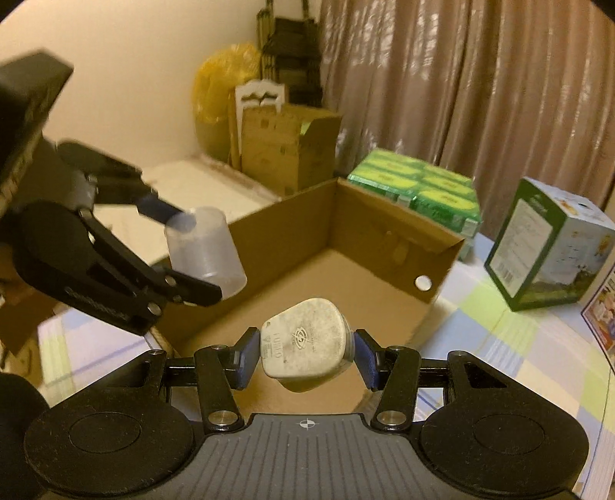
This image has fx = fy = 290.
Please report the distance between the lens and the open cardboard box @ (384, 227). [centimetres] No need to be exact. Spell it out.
forty centimetres
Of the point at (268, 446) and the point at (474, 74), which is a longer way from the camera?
the point at (474, 74)
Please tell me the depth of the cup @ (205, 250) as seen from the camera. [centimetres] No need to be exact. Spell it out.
nineteen centimetres
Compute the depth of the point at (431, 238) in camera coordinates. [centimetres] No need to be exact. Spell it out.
thirty-five centimetres
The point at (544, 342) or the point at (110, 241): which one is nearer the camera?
the point at (110, 241)
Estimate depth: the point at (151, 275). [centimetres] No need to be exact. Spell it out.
thirteen centimetres
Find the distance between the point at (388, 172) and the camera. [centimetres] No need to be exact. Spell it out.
fifty-five centimetres
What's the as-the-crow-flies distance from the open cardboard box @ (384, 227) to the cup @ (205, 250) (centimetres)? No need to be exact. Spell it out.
twenty-eight centimetres
